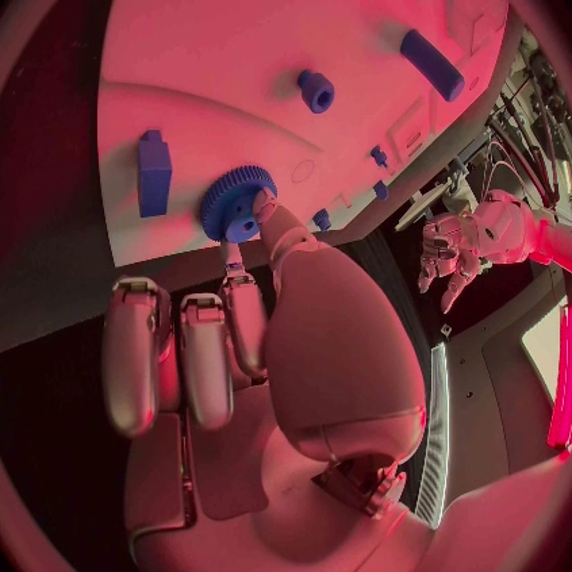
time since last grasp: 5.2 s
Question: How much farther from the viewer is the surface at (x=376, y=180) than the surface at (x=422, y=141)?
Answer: 64mm.

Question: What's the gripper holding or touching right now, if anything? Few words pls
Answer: a blue gear

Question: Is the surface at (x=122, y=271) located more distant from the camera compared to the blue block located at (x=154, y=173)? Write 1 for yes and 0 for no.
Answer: 1

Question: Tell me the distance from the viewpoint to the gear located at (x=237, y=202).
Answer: 110mm.

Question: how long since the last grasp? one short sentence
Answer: The last grasp was 5.2 s ago.

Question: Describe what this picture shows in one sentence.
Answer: A robot hand pinches a blue gear over a pale board with other blue parts on it, all under pinkish-red light, with a second robot hand off to the right.

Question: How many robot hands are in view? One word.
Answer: Two

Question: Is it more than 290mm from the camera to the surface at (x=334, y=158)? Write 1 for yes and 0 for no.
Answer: 0

